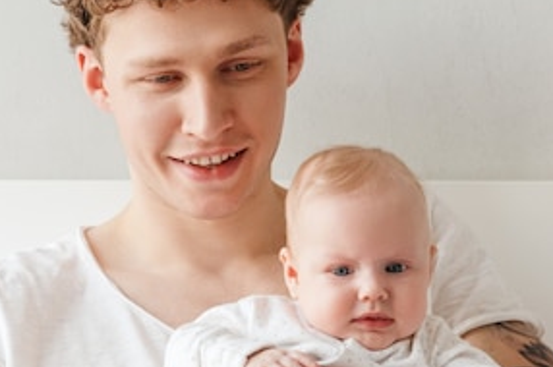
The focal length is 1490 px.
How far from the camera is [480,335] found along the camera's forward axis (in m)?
1.82

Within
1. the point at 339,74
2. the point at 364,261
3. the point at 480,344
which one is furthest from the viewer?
the point at 339,74

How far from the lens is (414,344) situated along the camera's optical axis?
5.19 ft

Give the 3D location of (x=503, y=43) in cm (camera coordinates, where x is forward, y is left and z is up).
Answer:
(217, -33, 20)

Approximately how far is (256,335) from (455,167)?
64 cm

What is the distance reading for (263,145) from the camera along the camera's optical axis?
5.88 ft

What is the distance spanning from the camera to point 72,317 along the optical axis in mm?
1801

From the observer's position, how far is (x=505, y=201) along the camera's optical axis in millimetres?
2091

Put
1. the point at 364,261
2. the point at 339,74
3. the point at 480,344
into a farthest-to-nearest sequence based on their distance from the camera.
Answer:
1. the point at 339,74
2. the point at 480,344
3. the point at 364,261

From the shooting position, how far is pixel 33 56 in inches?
82.3

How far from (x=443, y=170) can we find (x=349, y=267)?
2.08ft

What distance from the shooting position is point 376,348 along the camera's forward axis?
1.56 metres

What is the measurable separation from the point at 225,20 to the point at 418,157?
51 cm

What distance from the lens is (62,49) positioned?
6.88 feet

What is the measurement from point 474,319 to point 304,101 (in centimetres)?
46

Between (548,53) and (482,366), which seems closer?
(482,366)

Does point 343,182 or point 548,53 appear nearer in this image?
point 343,182

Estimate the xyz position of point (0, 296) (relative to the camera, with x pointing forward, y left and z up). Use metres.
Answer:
(1.77, 0.33, -0.14)

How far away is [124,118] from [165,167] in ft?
0.25

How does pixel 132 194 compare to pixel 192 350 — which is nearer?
pixel 192 350

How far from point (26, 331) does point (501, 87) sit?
80cm

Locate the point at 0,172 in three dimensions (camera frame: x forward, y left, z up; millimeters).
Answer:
(2082, 386, 15)

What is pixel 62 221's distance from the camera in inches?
80.0
